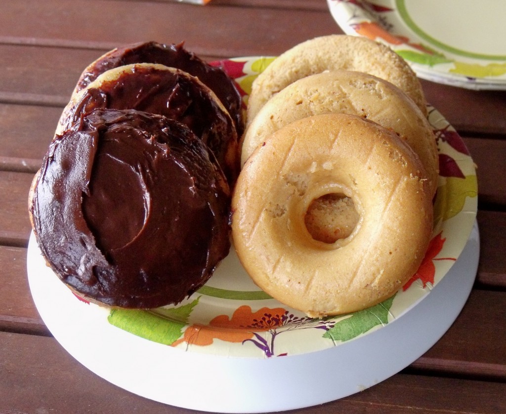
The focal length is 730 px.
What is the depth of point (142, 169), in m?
0.294
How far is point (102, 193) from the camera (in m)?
0.292
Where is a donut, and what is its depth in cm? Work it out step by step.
Location: (316, 177)
Edge pixels: (260, 286), (403, 141)
Apparent size = √((403 - 260)² + (286 - 141)²) = 204 px
Real size ≈ 8.3 cm
Depth = focal length × real size / apparent size = 730 × 8.3 / 204 = 29.7 cm
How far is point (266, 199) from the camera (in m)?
0.298
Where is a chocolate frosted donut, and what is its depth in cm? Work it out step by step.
Location: (131, 209)
Edge pixels: (57, 136), (204, 282)
Apparent size = √((204 - 57)² + (282 - 136)²) = 207 px
Real size ≈ 8.3 cm
Depth = focal length × real size / apparent size = 730 × 8.3 / 207 = 29.3 cm
